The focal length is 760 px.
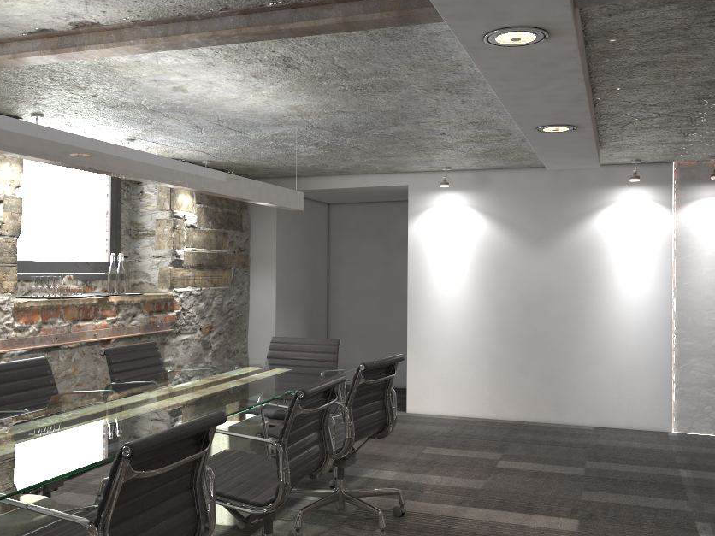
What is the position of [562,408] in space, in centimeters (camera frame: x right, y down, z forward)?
(170, 117, 634)

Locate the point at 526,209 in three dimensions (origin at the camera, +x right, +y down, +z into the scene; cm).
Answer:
(143, -49, 645)

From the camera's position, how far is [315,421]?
308 cm

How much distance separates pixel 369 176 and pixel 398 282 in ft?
5.53

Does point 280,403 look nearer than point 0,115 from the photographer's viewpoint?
No

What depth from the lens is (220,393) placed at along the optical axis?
3371 millimetres

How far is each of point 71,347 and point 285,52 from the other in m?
2.77

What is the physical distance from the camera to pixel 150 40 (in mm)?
2673

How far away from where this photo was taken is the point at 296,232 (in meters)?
7.65

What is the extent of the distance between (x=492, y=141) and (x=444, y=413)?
261 cm

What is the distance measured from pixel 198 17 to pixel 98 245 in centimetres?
350

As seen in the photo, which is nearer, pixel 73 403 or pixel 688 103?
pixel 73 403

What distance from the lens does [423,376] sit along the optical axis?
6.73 metres

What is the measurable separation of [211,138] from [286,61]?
1991 mm

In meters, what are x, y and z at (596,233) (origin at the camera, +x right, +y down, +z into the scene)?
(1.96, -0.28, 6.26)

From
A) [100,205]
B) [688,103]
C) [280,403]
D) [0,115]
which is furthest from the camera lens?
[100,205]

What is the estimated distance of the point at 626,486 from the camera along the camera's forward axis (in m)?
4.51

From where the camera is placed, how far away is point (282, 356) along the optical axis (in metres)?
4.76

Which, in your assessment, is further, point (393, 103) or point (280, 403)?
point (280, 403)

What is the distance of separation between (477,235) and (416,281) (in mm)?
673

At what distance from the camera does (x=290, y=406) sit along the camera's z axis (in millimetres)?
2721

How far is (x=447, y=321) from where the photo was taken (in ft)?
21.8

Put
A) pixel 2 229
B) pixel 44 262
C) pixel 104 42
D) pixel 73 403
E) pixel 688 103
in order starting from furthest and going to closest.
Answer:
1. pixel 44 262
2. pixel 2 229
3. pixel 688 103
4. pixel 73 403
5. pixel 104 42
